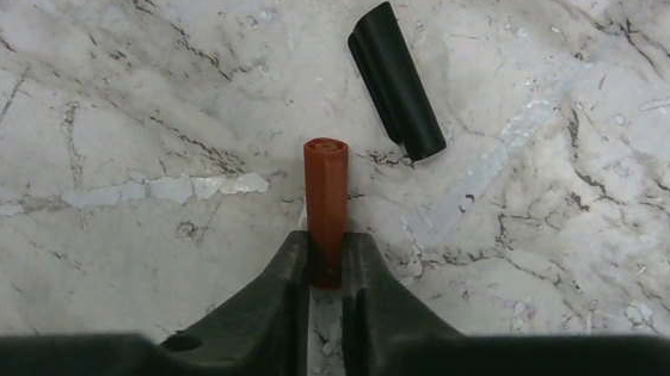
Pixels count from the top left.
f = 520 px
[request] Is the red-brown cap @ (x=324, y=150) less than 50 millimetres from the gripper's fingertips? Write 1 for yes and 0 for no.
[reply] 1
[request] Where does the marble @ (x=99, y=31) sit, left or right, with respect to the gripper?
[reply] Left
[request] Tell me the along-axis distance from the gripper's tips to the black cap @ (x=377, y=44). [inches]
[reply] 1.3 inches
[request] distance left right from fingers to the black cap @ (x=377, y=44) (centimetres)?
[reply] Right: 1.3 centimetres
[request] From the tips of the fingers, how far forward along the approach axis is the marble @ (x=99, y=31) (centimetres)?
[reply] 4.7 centimetres
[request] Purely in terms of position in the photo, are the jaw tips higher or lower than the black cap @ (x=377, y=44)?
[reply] Lower
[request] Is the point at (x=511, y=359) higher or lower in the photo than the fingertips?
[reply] Lower
